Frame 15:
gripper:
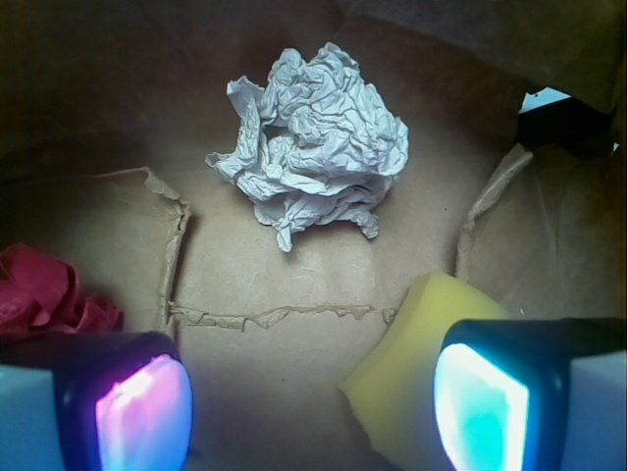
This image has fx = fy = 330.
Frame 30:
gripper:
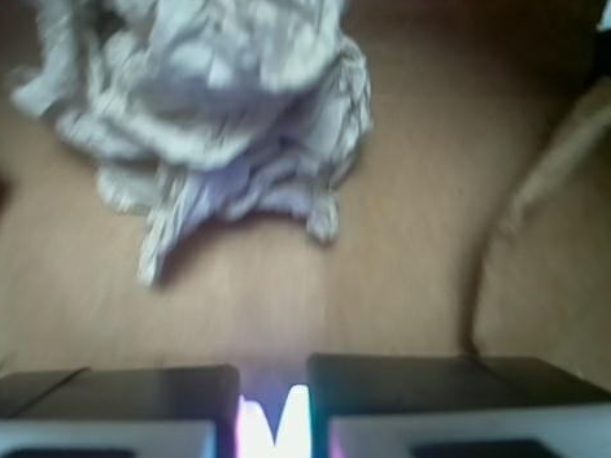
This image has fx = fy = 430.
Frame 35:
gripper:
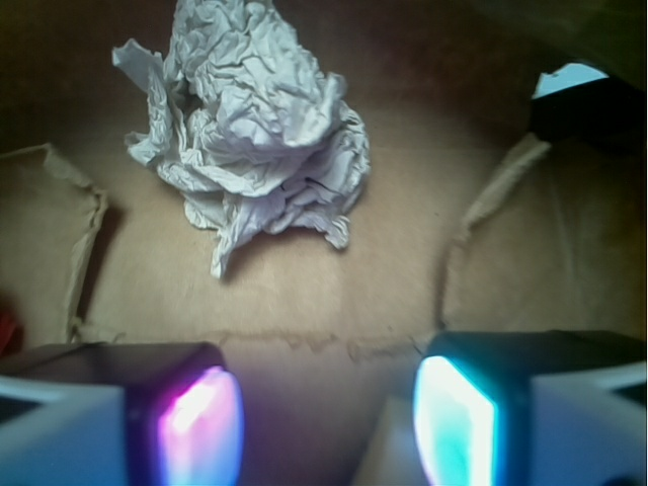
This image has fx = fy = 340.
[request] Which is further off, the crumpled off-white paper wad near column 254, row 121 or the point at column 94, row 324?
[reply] The point at column 94, row 324 lies farther out.
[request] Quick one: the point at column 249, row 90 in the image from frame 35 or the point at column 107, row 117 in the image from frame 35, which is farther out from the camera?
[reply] I'd go with the point at column 107, row 117 in the image from frame 35.
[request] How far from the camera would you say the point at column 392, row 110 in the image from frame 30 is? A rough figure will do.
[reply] I'd estimate 102 mm.
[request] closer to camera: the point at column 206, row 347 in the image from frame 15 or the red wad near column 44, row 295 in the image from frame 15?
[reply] That's the red wad near column 44, row 295 in the image from frame 15.
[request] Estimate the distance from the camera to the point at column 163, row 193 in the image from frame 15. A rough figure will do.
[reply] 115 mm from the camera.
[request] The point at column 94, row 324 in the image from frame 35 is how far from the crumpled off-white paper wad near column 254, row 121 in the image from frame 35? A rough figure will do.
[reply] Best guess: 76 mm.
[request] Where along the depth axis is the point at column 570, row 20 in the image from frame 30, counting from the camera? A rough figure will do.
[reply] The camera is 105 mm from the point at column 570, row 20 in the image from frame 30.
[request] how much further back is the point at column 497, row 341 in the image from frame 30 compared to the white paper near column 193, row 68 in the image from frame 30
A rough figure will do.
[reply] Estimated 36 mm.
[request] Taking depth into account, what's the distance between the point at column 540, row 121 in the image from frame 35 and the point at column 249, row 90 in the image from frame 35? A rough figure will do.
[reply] My estimate is 101 mm.
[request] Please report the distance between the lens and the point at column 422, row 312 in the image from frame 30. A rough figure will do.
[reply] Maybe 93 mm.
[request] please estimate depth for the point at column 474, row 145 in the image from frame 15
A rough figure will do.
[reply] Somewhere near 138 mm.
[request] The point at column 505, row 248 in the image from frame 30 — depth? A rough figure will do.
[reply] The camera is 80 mm from the point at column 505, row 248 in the image from frame 30.
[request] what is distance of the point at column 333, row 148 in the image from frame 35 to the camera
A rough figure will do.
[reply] Looks like 87 mm.
